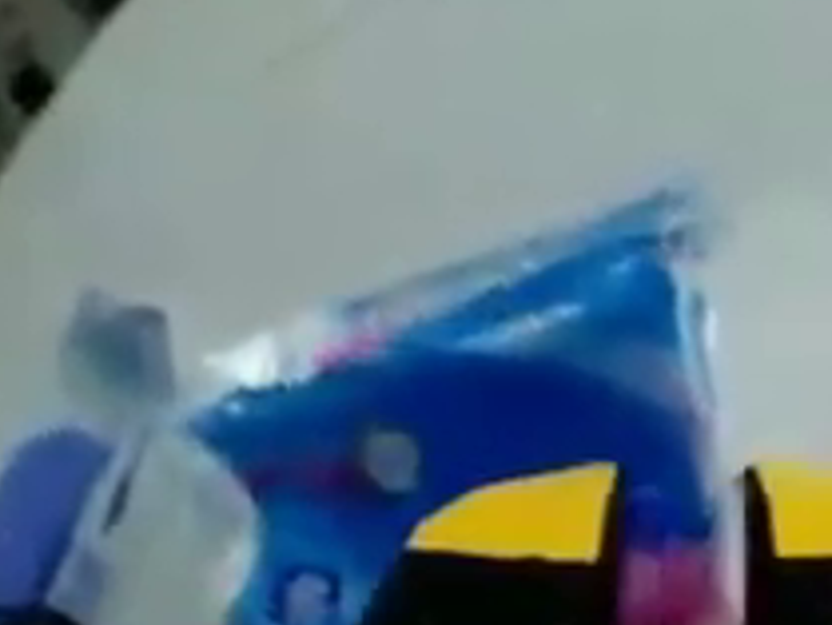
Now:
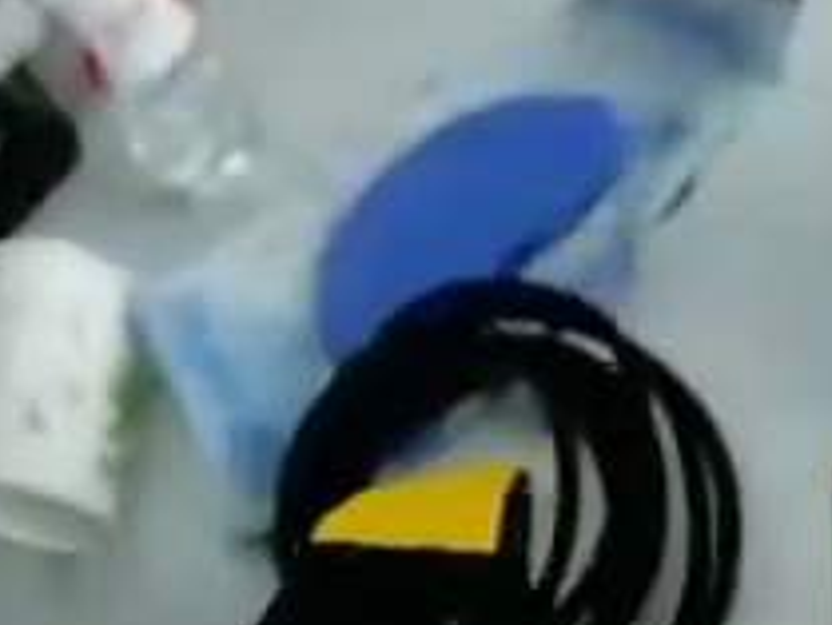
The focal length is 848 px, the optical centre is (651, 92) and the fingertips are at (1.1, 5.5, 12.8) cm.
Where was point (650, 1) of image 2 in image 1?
[97, 336]
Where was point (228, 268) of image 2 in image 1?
out of view
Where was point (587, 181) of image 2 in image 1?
[70, 507]
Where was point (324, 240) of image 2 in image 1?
out of view
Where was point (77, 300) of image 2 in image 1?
out of view
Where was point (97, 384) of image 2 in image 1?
out of view
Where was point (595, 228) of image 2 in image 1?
[74, 549]
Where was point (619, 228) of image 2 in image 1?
[84, 547]
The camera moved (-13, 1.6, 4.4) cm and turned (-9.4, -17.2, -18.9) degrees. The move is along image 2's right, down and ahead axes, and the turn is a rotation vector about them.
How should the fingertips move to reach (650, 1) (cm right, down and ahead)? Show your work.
Match in image 1: (97, 336)
Lens distortion: too large to triangulate
Depth by eye ≈ 26.8 cm
Right of the camera = (x - centre x) · depth / focal length = (650 - 651) · 26.8 / 848 = 0.0 cm
Down from the camera = (y - centre y) · depth / focal length = (1 - 92) · 26.8 / 848 = -2.9 cm
From the fingertips = (right, down, depth) - fingertips = (0.0, -2.9, 26.8) - (1.1, 5.5, 12.8) = (-1.1, -8.4, 14.0) cm
Would the fingertips close on that exact spot? no
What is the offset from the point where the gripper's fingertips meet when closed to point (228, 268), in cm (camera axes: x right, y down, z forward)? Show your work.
Match in image 1: out of view, so can't triangulate
Depth by eye ≈ 25.6 cm
Right of the camera ≈ -14.3 cm
Down from the camera ≈ 6.0 cm
From the fingertips = (right, down, depth) - fingertips = (-14.3, 6.0, 25.6) - (1.1, 5.5, 12.8) = (-15.4, 0.5, 12.8) cm
Would the fingertips close on that exact spot? no
